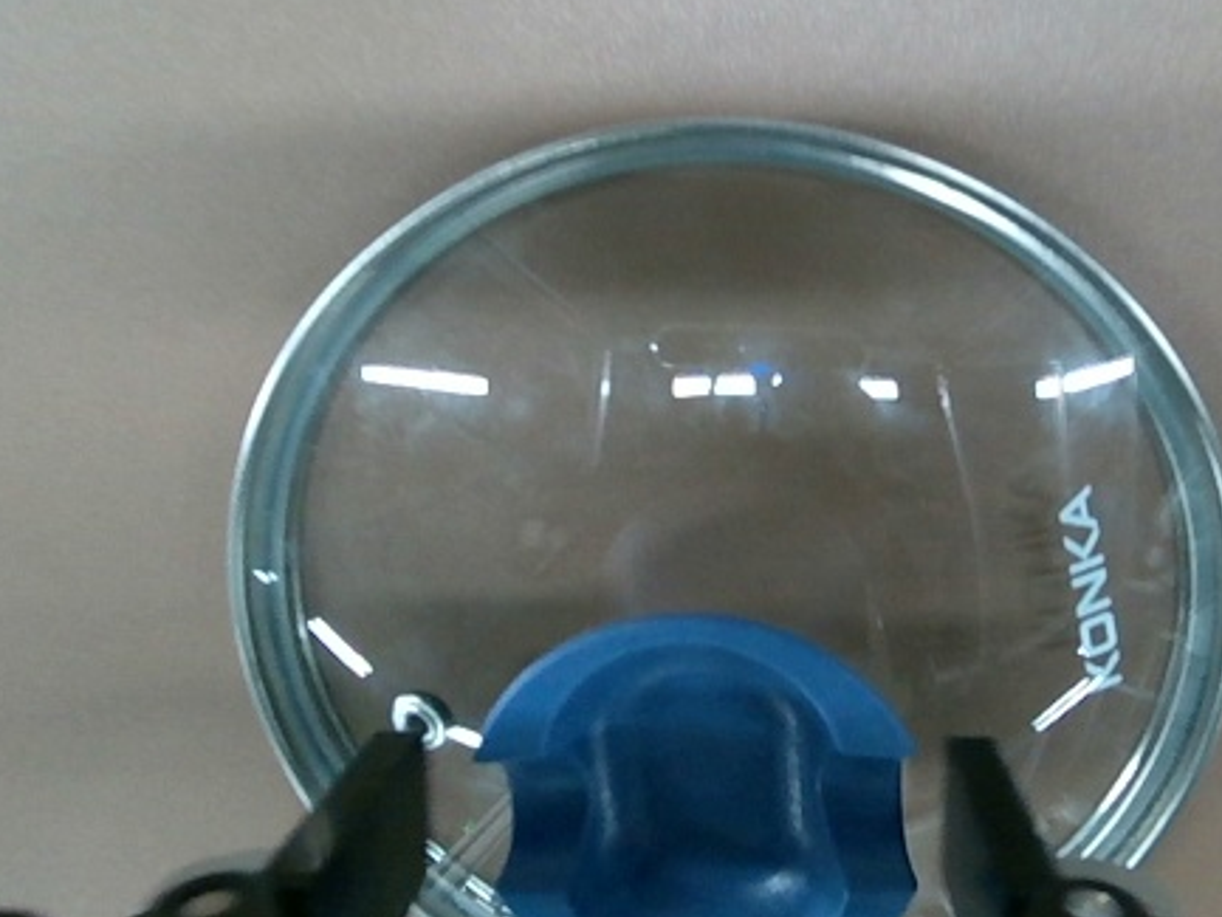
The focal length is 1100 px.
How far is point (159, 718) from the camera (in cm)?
20.8
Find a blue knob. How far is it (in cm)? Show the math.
Location: (690, 819)
Opposite edges: (511, 820), (901, 804)
Size in the image = sqrt((901 - 511)^2 + (820 - 804)^2) = 390 px
True size: about 5.3 cm
Depth = focal length * true size / size in the image = 1100 * 5.3 / 390 = 14.9 cm
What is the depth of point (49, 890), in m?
0.22
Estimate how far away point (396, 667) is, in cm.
19.8
